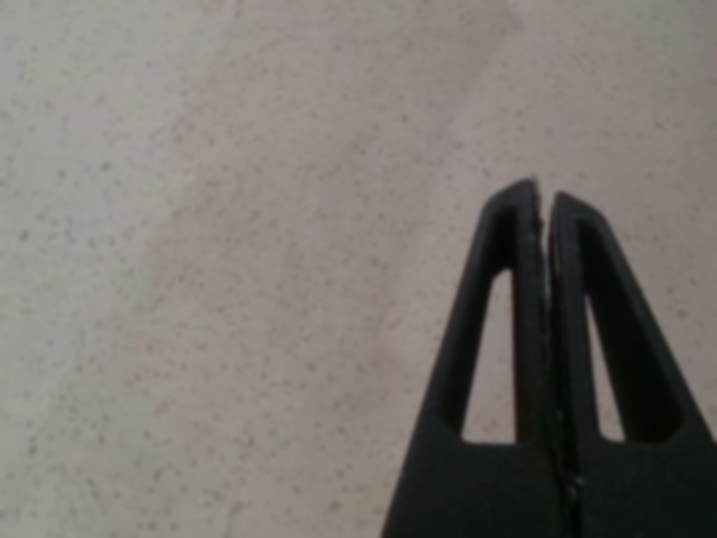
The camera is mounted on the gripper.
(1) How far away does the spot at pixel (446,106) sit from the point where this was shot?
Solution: 14.4 inches.
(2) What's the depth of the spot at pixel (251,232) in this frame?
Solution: 13.3 inches.
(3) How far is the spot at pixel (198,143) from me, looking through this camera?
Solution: 14.3 inches.
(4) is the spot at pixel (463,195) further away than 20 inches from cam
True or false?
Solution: False.
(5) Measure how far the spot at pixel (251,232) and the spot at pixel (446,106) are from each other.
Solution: 4.3 inches.
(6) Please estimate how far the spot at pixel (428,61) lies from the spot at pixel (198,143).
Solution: 4.6 inches.
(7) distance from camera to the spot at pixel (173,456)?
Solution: 11.7 inches.
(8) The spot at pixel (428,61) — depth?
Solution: 14.9 inches.
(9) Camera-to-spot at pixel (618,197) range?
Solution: 13.1 inches.
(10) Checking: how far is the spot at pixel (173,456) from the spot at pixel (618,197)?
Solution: 8.3 inches.
